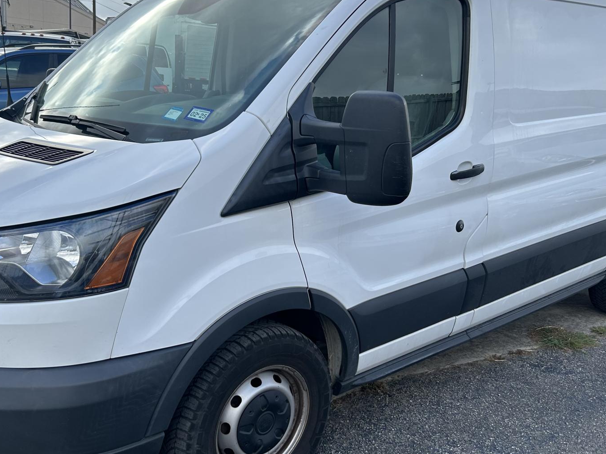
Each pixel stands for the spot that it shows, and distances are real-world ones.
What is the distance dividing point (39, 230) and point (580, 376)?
316 centimetres

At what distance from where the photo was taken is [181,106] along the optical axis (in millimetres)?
2576

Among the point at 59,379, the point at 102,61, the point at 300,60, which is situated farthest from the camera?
the point at 102,61

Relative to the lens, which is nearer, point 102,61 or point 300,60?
point 300,60

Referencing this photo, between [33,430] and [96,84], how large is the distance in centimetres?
158

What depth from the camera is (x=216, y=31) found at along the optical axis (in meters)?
2.88

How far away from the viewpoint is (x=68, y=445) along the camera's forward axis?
2085 millimetres

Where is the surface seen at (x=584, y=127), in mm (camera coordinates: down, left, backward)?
(-546, -1548, -3797)

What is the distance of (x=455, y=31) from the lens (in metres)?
3.09

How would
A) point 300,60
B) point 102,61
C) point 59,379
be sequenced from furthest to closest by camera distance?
point 102,61
point 300,60
point 59,379

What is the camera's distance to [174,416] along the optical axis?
2333mm

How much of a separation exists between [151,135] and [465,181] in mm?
1451

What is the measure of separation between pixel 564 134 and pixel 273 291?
205 centimetres

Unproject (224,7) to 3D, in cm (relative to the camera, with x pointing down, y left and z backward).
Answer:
(-94, 34, -297)

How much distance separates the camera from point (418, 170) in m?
2.88

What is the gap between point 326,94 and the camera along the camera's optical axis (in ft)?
8.59

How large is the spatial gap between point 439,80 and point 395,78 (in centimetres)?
28

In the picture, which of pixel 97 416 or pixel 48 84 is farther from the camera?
pixel 48 84

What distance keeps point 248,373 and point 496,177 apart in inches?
62.8

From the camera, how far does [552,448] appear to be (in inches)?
124

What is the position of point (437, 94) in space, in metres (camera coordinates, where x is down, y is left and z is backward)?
(-0.58, -0.59, -3.04)

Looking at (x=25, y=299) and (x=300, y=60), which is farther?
(x=300, y=60)

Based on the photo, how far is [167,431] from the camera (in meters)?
2.36
